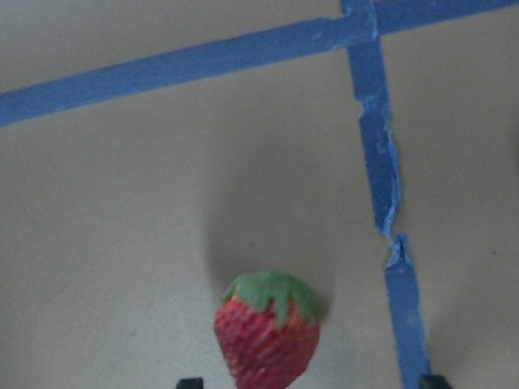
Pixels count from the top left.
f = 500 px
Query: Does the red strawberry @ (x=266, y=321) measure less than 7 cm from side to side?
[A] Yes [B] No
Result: A
